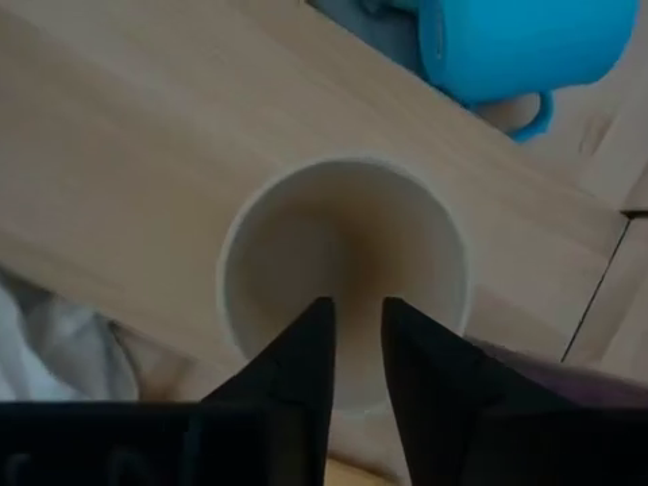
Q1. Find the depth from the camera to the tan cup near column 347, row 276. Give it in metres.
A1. 0.202

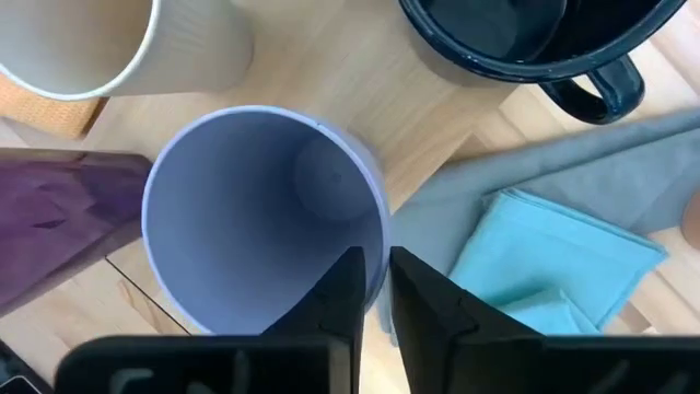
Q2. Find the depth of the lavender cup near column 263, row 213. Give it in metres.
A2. 0.167

